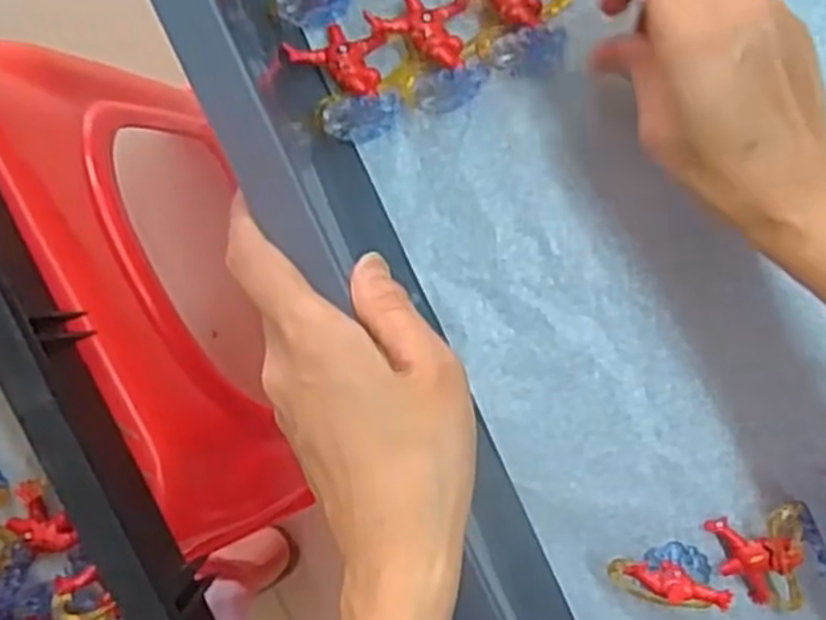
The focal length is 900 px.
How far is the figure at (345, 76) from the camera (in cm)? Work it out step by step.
Endpoints: (326, 28), (376, 135)
True size ≈ 5.2 cm
Size in the image = √((376 − 326)² + (135 − 28)²) = 118 px
Distance from the camera = focal length × true size / size in the image = 900 × 5.2 / 118 = 39.7 cm
